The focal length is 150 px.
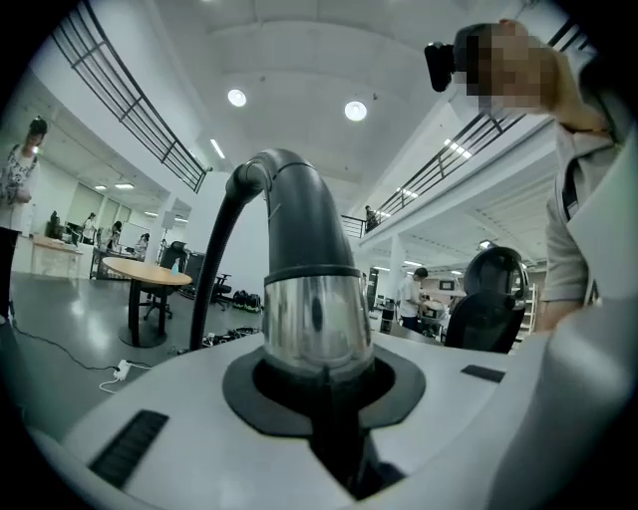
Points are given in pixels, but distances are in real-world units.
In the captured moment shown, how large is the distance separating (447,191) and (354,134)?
4194 mm

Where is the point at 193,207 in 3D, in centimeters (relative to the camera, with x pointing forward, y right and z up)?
(372.2, -380.5, 134.3)

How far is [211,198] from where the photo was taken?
3848 millimetres

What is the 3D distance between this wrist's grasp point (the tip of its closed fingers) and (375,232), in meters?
4.839

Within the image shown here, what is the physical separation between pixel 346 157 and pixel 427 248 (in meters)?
4.708

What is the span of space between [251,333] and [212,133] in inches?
257.83

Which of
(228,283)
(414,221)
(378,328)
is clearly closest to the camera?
(378,328)

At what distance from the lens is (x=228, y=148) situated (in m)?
4.959

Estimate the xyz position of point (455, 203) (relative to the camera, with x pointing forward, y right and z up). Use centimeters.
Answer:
(172.5, 200.7, 71.1)

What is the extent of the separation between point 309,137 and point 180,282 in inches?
243.35

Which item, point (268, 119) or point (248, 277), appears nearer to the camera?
point (248, 277)

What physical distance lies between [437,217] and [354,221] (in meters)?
4.296

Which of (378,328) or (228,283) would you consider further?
(228,283)

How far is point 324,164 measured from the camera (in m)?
6.431

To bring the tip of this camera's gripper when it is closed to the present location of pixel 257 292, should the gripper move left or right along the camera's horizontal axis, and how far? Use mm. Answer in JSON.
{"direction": "left", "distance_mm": 1535}

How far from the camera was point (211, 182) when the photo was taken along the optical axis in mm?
3963

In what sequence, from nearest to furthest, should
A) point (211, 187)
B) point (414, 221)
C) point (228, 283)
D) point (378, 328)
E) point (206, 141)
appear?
point (378, 328), point (414, 221), point (228, 283), point (211, 187), point (206, 141)

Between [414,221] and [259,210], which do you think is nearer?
[414,221]

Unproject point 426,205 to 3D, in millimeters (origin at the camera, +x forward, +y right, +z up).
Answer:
(2397, 1987, 857)

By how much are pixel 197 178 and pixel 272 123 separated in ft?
10.889

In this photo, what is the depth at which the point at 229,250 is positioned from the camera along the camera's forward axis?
358.6cm

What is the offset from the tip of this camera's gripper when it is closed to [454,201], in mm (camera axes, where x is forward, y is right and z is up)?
(1637, 2007, 802)

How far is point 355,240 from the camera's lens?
6061 mm

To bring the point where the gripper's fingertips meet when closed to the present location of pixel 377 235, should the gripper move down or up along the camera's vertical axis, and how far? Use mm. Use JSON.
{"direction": "up", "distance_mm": 564}

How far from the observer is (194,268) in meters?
2.866

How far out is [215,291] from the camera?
9.455 feet

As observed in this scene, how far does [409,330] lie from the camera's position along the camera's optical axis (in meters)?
1.136
